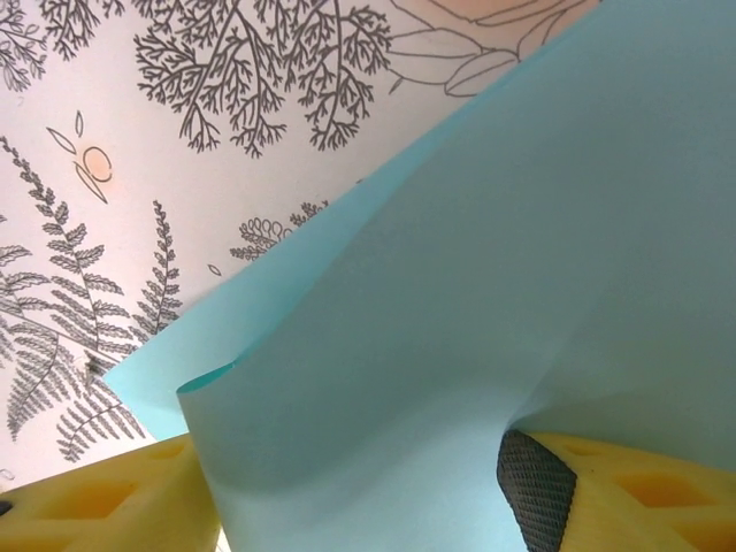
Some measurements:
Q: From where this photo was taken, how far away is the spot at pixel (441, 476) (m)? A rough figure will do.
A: 0.09
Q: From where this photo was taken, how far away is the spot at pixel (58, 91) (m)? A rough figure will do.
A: 0.09
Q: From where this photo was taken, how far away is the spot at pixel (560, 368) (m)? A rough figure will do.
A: 0.08
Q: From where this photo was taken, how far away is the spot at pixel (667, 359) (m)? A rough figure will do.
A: 0.07
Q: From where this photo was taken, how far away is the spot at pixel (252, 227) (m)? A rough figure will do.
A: 0.09
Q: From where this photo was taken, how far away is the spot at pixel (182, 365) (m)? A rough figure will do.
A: 0.11
